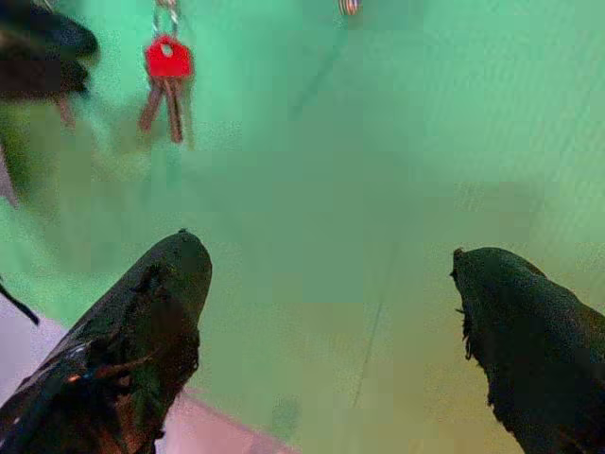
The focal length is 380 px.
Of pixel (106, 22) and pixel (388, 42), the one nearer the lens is pixel (388, 42).
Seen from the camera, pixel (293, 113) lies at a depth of 16.5 centimetres.
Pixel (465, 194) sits 14.8 centimetres from the camera.
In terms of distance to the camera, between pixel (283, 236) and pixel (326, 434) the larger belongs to pixel (326, 434).
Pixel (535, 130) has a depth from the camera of 13.0 centimetres.
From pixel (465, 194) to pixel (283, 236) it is 8.8 centimetres.
